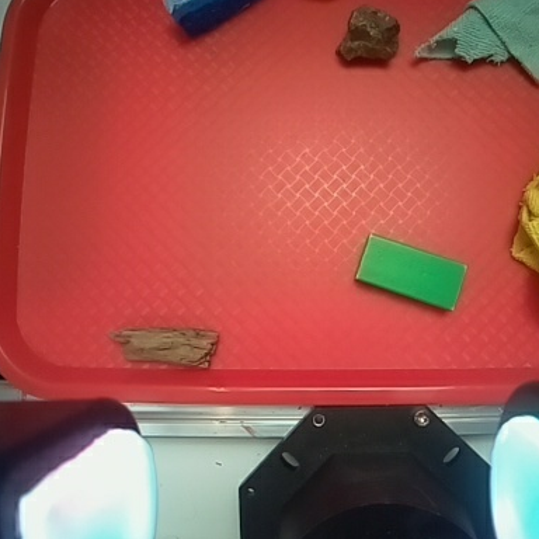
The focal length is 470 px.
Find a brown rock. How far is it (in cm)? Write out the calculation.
Location: (368, 35)
Edge pixels: (347, 29), (397, 48)
Size in the image = √((397 - 347)² + (48 - 29)²) = 53 px
Real size ≈ 3.5 cm
Distance from the camera = focal length × real size / size in the image = 470 × 3.5 / 53 = 31.0 cm
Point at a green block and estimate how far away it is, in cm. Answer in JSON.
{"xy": [411, 271], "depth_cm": 28.4}
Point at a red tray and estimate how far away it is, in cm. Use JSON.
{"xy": [299, 374], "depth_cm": 28.8}
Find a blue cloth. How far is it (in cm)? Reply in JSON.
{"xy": [514, 13], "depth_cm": 28.6}
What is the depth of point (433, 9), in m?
0.308
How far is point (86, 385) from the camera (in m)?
0.285
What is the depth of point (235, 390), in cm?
27.6
